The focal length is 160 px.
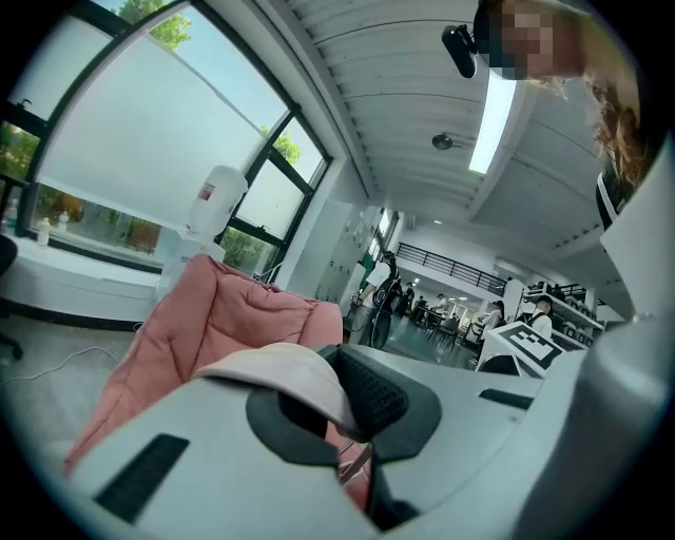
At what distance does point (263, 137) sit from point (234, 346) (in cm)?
191.8

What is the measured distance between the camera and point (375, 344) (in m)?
1.872

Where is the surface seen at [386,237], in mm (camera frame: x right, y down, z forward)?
(1347, -720, 4068)

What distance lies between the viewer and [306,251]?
208.5cm

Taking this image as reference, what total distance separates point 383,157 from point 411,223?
2.108 m

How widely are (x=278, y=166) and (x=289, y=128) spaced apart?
0.530 meters

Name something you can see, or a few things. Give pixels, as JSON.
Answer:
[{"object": "beige strap", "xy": [280, 372]}]

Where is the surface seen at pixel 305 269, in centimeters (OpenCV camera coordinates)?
(-38.5, 5.6, 203.2)

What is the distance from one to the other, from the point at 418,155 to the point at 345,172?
1110 mm

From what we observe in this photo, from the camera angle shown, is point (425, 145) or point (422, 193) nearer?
point (425, 145)

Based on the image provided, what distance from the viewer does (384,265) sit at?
1.963m

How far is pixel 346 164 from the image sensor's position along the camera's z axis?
2227 millimetres

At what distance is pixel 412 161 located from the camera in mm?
2032

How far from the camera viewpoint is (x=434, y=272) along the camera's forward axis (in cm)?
375.0

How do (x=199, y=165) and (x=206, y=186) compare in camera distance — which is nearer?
(x=206, y=186)

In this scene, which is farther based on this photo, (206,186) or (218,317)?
(206,186)

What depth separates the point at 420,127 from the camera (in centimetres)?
142.0

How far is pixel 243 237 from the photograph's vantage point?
173.6 centimetres
